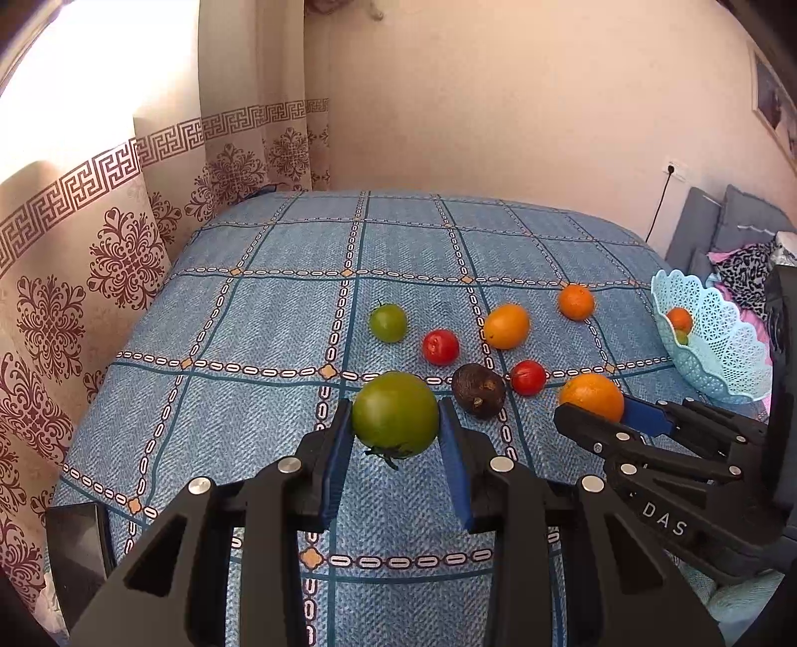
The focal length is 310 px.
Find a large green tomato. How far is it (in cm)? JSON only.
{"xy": [395, 414], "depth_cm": 10.5}
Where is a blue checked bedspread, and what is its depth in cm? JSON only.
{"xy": [259, 318], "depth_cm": 25.8}
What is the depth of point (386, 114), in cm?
89.8
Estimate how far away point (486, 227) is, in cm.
42.3
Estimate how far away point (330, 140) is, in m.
0.966
